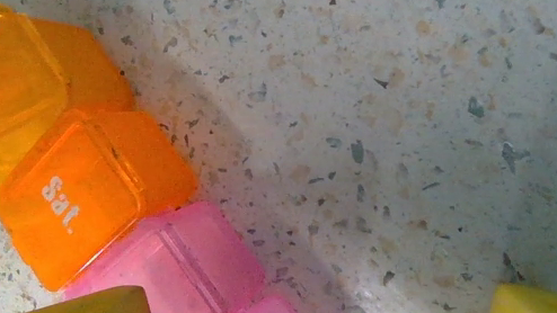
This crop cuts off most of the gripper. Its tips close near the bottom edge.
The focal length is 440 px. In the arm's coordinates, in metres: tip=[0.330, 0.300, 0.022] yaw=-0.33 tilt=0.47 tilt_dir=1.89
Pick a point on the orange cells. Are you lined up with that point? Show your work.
Orange cells: pixel (73, 189)
Where the gripper would land: (333, 284)
Gap right in the image ≈ -0.052 m
Gap up in the image ≈ 0.025 m
Image right, in the arm's axes = (cos(yaw), sin(yaw)) = (cos(-0.33), sin(-0.33)) = (0.946, -0.324)
Image up, in the arm's axes = (-sin(yaw), cos(yaw)) = (0.324, 0.946)
Move = gap right * image right + gap up * image up = -0.052 * (0.946, -0.324) + 0.025 * (0.324, 0.946) = (-0.041, 0.040) m
Target = tip + move = (0.330, 0.300) + (-0.041, 0.040) = (0.289, 0.340) m
Length of the move = sqrt((-0.041)^2 + 0.040^2) = 0.057 m
Lined up (within 0.02 m)? 0.057 >= 0.02, so no
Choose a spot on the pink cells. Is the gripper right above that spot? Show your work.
Pink cells: pixel (209, 307)
Where the gripper would land: (333, 284)
Gap right in the image ≈ -0.021 m
Gap up in the image ≈ 0.000 m
Image right, in the arm's axes = (cos(yaw), sin(yaw)) = (cos(-0.33), sin(-0.33)) = (0.946, -0.324)
Image up, in the arm's axes = (-sin(yaw), cos(yaw)) = (0.324, 0.946)
Move = gap right * image right + gap up * image up = -0.021 * (0.946, -0.324) + 0.000 * (0.324, 0.946) = (-0.020, 0.007) m
Target = tip + move = (0.330, 0.300) + (-0.020, 0.007) = (0.310, 0.307) m
Length of the move = sqrt((-0.020)^2 + 0.007^2) = 0.021 m
Lined up (within 0.02 m)? 0.021 >= 0.02, so no
